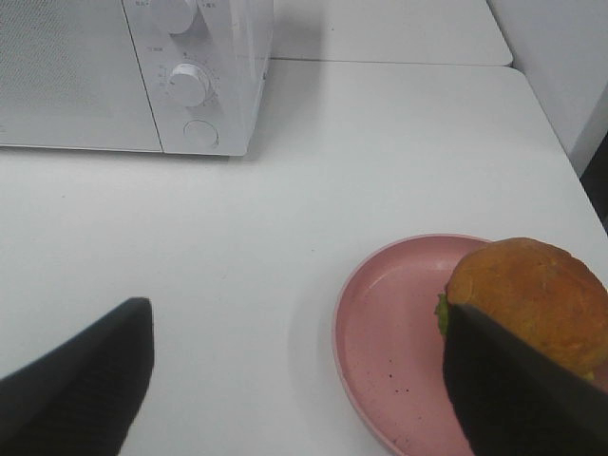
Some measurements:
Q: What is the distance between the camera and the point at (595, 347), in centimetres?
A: 28.0 centimetres
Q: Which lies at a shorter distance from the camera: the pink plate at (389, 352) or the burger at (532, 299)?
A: the burger
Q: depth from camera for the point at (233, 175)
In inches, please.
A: 20.6 inches
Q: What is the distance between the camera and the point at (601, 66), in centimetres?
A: 49.3 centimetres
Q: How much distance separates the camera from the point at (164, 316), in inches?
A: 15.8 inches
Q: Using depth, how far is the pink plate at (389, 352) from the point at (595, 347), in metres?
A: 0.140 metres
